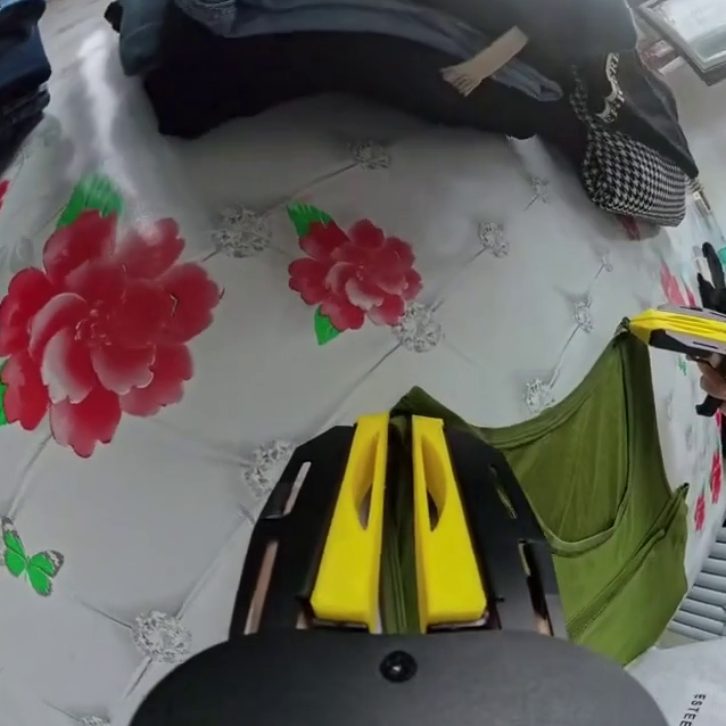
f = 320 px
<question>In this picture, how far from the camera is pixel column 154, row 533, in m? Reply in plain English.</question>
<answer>The camera sees pixel column 154, row 533 at a depth of 0.131 metres.</answer>
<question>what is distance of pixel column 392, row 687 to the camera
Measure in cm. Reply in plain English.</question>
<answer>The estimated depth of pixel column 392, row 687 from the camera is 3.4 centimetres.</answer>
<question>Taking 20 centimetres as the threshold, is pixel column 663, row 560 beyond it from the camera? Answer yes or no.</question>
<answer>yes</answer>
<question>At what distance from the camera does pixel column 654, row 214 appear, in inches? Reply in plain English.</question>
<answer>From the viewpoint of this photo, pixel column 654, row 214 is 13.1 inches away.</answer>
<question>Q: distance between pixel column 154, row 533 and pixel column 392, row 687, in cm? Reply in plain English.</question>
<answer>distance from pixel column 154, row 533 to pixel column 392, row 687 is roughly 15.2 centimetres</answer>
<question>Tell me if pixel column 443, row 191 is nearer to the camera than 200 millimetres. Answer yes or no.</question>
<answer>no</answer>
